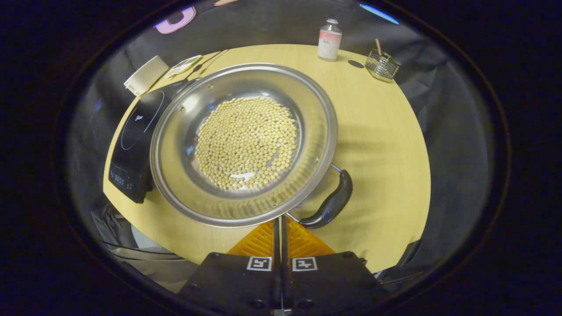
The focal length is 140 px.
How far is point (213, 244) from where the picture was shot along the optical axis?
184 mm

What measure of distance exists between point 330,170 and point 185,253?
1.090ft

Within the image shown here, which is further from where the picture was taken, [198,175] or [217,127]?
[217,127]

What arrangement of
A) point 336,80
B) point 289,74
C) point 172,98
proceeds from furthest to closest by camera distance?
point 336,80 > point 172,98 > point 289,74

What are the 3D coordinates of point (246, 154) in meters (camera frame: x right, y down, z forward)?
(-0.057, -0.013, 0.222)

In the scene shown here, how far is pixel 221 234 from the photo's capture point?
0.191m

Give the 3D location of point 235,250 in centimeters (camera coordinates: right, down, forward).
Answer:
(-3.2, 7.0, 7.7)

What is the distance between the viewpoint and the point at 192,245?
0.181 metres

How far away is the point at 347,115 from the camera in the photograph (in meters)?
0.249

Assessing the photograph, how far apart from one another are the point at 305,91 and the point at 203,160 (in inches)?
8.49

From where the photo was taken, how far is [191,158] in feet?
0.727

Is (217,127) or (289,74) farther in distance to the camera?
(217,127)

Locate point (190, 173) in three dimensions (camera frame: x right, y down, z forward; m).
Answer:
(-0.158, 0.022, 0.209)

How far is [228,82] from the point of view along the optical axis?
216 millimetres

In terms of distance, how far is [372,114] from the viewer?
0.815 feet

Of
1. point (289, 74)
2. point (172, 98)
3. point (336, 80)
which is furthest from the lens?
point (336, 80)

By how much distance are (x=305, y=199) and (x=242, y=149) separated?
135mm

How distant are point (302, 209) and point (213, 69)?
51.9 centimetres

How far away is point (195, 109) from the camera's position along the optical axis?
0.725 feet

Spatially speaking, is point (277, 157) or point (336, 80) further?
point (336, 80)

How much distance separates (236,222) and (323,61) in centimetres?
50.4

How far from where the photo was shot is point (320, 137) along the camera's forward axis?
17.3 cm

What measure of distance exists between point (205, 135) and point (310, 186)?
214 millimetres
